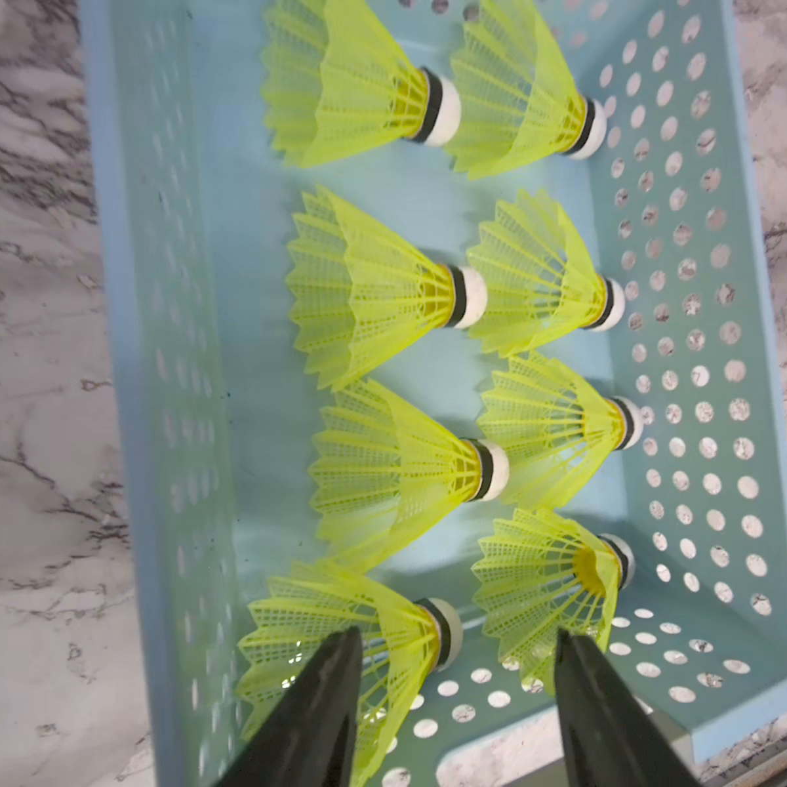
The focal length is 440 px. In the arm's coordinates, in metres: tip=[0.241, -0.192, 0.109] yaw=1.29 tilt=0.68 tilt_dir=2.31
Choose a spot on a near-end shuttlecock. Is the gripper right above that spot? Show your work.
Near-end shuttlecock: pixel (551, 572)
Spot straight below the gripper: (370, 559)
Offset right in the picture ≈ 0.080 m
Offset up in the picture ≈ -0.011 m
Picture right, in the arm's axes = (cos(yaw), sin(yaw)) = (cos(1.29), sin(1.29)) = (0.277, 0.961)
Picture up, in the arm's axes = (-sin(yaw), cos(yaw)) = (-0.961, 0.277)
Move = offset right × picture right + offset up × picture up = 0.080 × (0.277, 0.961) + (-0.011) × (-0.961, 0.277) = (0.033, 0.074) m
Goal = tip + move = (0.241, -0.192) + (0.033, 0.074) = (0.274, -0.118) m
Distance to move = √(0.033² + 0.074²) = 0.081 m
Lined up (within 0.02 m)? 0.081 ≥ 0.02, so no
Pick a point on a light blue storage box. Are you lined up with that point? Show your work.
Light blue storage box: pixel (669, 86)
Spot straight below the gripper: (370, 559)
Offset right in the picture ≈ 0.124 m
Offset up in the picture ≈ 0.194 m
Picture right, in the arm's axes = (cos(yaw), sin(yaw)) = (cos(1.29), sin(1.29)) = (0.277, 0.961)
Picture up, in the arm's axes = (-sin(yaw), cos(yaw)) = (-0.961, 0.277)
Move = offset right × picture right + offset up × picture up = 0.124 × (0.277, 0.961) + 0.194 × (-0.961, 0.277) = (-0.152, 0.173) m
Goal = tip + move = (0.241, -0.192) + (-0.152, 0.173) = (0.089, -0.019) m
Distance to move = √((-0.152)² + 0.173²) = 0.230 m
Lined up (within 0.02 m)? 0.230 ≥ 0.02, so no
